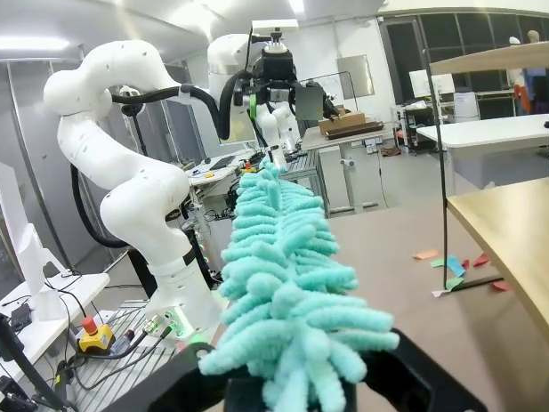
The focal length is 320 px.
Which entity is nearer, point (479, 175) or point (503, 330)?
point (503, 330)

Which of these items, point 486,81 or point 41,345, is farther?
point 486,81

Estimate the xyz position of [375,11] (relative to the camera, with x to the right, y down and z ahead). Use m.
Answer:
(1.857, -3.621, 4.999)

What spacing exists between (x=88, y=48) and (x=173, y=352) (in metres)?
4.097

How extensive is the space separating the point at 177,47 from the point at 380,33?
12.166 feet

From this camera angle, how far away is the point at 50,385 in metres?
0.558

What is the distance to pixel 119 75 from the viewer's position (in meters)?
0.611

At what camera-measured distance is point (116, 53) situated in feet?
1.923

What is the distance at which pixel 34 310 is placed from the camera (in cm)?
78.8

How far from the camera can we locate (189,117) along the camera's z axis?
591.5cm

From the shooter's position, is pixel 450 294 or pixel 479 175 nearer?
pixel 450 294

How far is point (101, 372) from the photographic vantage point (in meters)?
0.625

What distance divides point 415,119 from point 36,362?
227.62 inches

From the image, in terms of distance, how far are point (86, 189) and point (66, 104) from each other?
3245 millimetres

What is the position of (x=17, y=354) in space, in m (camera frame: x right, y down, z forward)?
(-0.414, 0.235, 0.355)

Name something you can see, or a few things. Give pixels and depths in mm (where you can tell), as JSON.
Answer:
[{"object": "duster", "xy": [283, 260]}, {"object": "shelf", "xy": [514, 221], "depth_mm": 294}]

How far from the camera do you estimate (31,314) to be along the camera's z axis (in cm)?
76.0

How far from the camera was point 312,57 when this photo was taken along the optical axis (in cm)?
555.6
